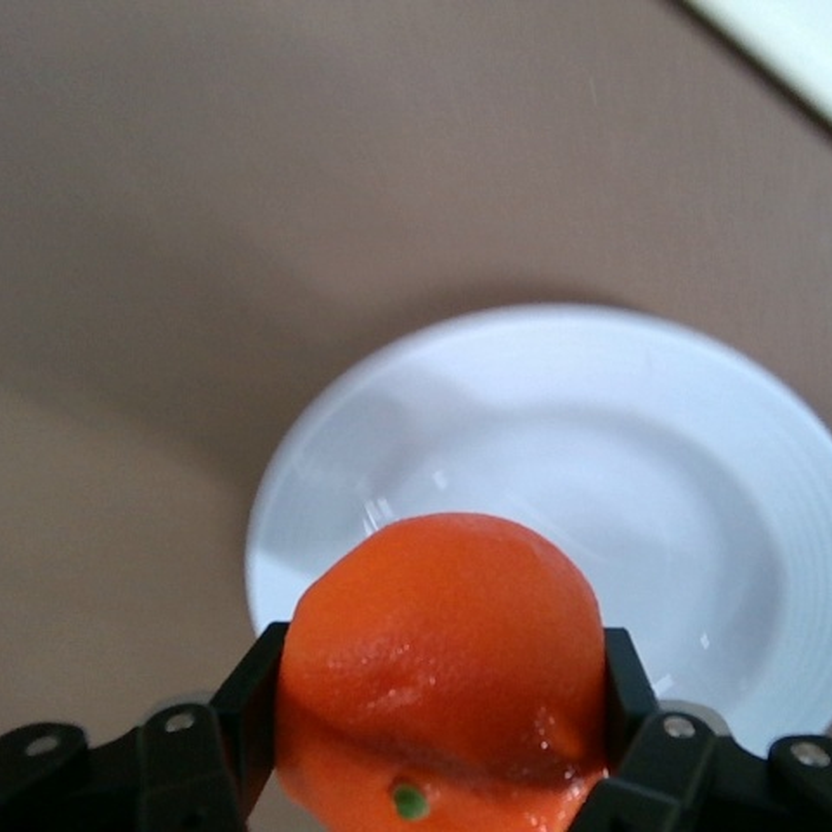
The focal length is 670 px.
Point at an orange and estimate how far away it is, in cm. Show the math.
Pixel: (441, 683)
Edge pixels: (279, 672), (604, 672)
Size in the image = 604 − 279 = 325 px
Real size ≈ 6.4 cm
Depth = focal length × real size / size in the image = 670 × 6.4 / 325 = 13.2 cm
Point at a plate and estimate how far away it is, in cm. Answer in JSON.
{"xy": [607, 429], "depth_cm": 22.5}
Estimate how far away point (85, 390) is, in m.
0.252
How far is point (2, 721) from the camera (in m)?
0.315
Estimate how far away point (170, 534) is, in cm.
27.1
